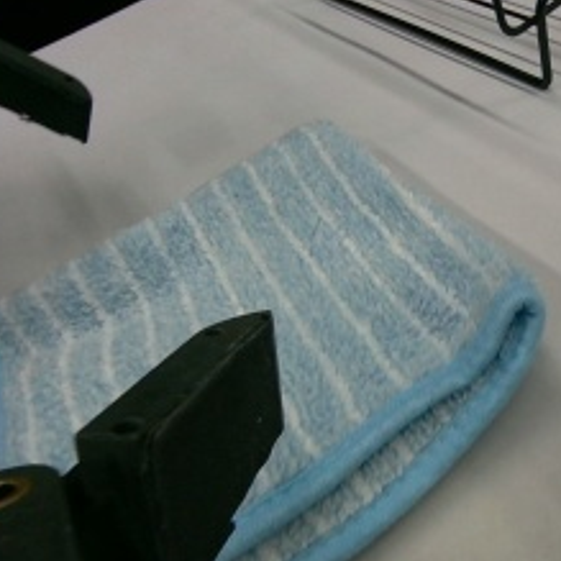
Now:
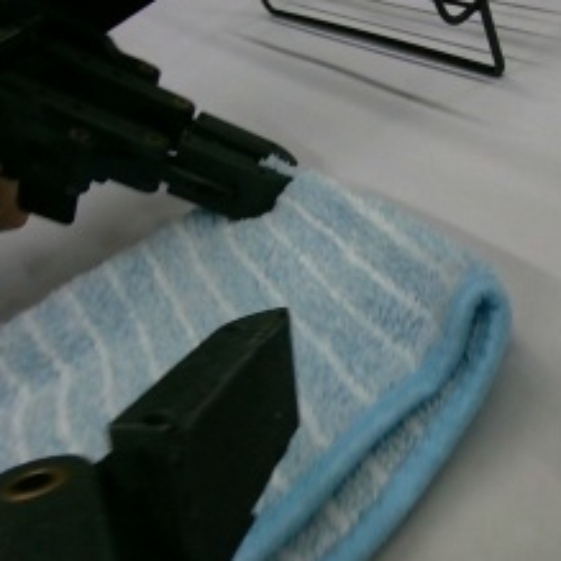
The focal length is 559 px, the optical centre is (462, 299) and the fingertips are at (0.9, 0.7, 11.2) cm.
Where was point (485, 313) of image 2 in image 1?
[521, 319]
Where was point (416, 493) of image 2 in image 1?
[437, 474]
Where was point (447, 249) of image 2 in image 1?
[491, 254]
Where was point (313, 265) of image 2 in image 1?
[357, 249]
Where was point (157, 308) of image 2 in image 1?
[199, 270]
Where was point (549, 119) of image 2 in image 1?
out of view
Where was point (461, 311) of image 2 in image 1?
[501, 314]
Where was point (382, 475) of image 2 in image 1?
[408, 454]
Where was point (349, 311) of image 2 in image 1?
[390, 298]
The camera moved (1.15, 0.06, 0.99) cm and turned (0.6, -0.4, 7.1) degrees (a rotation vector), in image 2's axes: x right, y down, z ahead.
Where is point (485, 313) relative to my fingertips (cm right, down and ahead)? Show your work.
Match in image 1: (521, 319)
Lens distortion: small
Without the rotation = (521, 319) rotated by (-0.6, 0.4, -7.1) degrees = (527, 317)
Parallax in x = 527 - 485 = 42 px
Pixels from centre = 527 - 462 = 65 px
Depth = (focal length × move right - pixels from centre × move ahead) / parallax = (559 × 1.15 - 65 × 0.99) / 42 = (642.85 - 64.35) / 42 = 578.5 / 42 = 13.8 cm
Right of the camera = (x - centre x) × depth / focal length = (485 - 462) × 13.8 / 559 = 0.6 cm
Down from the camera = (y - centre y) × depth / focal length = (313 - 299) × 13.8 / 559 = 0.3 cm
Offset = (right, down, depth) - fingertips = (0.6, 0.3, 13.8) - (0.9, 0.7, 11.2) = (-0.3, -0.4, 2.6) cm
Between the fingers? no
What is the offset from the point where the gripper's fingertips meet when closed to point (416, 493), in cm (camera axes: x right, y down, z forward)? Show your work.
Match in image 1: (437, 474)
Lens distortion: small
Without the rotation = (437, 474) rotated by (-0.6, 0.4, -7.1) degrees = (463, 482)
Parallax in x = 463 - 416 = 47 px
Pixels from centre = 463 - 462 = 1 px
Depth = (focal length × move right - pixels from centre × move ahead) / parallax = (559 × 1.15 - 1 × 0.99) / 47 = (642.85 - 0.99) / 47 = 641.86 / 47 = 13.7 cm
Right of the camera = (x - centre x) × depth / focal length = (416 - 462) × 13.7 / 559 = -1.1 cm
Down from the camera = (y - centre y) × depth / focal length = (493 - 299) × 13.7 / 559 = 4.8 cm
Offset = (right, down, depth) - fingertips = (-1.1, 4.8, 13.7) - (0.9, 0.7, 11.2) = (-2.0, 4.1, 2.5) cm
Between the fingers? no
